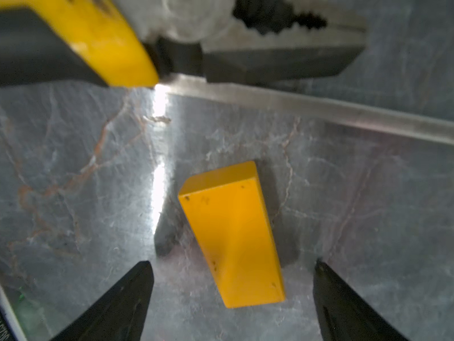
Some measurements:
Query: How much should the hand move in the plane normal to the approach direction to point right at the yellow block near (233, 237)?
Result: right by 0.1 cm; up by 3.2 cm
